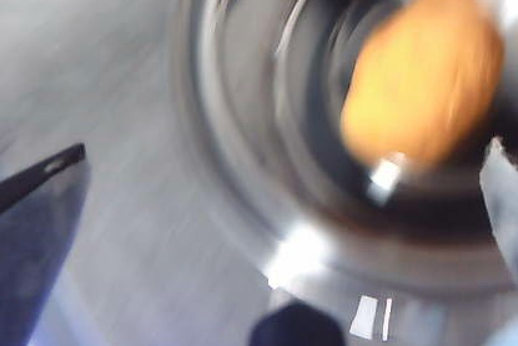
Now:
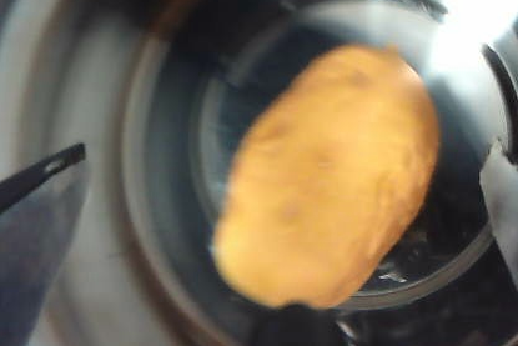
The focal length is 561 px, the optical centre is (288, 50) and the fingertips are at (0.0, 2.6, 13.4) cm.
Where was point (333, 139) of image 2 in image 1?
[424, 47]
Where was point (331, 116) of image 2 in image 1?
[423, 35]
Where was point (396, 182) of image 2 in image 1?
[467, 72]
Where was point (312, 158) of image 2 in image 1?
[409, 58]
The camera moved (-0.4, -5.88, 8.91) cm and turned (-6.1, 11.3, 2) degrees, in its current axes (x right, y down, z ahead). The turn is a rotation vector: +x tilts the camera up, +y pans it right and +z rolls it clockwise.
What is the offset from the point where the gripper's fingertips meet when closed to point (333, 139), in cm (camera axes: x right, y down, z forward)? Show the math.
Same point in image 1: (424, 47)
Lens distortion: small
Without the rotation = (424, 47) rotated by (6.1, -11.3, -2) degrees = (310, -15)
Parallax in y = -15 - 139 = -154 px
Pixels from centre = -15 - 50 = -65 px
Depth = (focal length * move down - pixels from centre * move ahead) / parallax = (561 * (-5.88) - (-65) * 8.91) / (-154) = (-3298.68 - (-579.15)) / (-154) = -2719.53 / (-154) = 17.7 cm
Right of the camera = (x - centre x) * depth / focal length = (333 - 288) * 17.7 / 561 = 1.4 cm
Down from the camera = (y - centre y) * depth / focal length = (139 - 50) * 17.7 / 561 = 2.8 cm
From the fingertips = (right, down, depth) - fingertips = (1.4, 2.8, 17.7) - (0.0, 2.6, 13.4) = (1.4, 0.2, 4.3) cm
Between the fingers? no
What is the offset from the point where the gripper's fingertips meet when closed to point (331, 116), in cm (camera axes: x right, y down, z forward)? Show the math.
Same point in image 1: (423, 35)
Lens distortion: small
Without the rotation = (423, 35) rotated by (6.1, -11.3, -2) degrees = (309, -27)
Parallax in y = -27 - 116 = -143 px
Pixels from centre = -27 - 50 = -77 px
Depth = (focal length * move down - pixels from centre * move ahead) / parallax = (561 * (-5.88) - (-77) * 8.91) / (-143) = (-3298.68 - (-686.07)) / (-143) = -2612.61 / (-143) = 18.3 cm
Right of the camera = (x - centre x) * depth / focal length = (331 - 288) * 18.3 / 561 = 1.4 cm
Down from the camera = (y - centre y) * depth / focal length = (116 - 50) * 18.3 / 561 = 2.2 cm
From the fingertips = (right, down, depth) - fingertips = (1.4, 2.2, 18.3) - (0.0, 2.6, 13.4) = (1.4, -0.4, 4.9) cm
Between the fingers? no
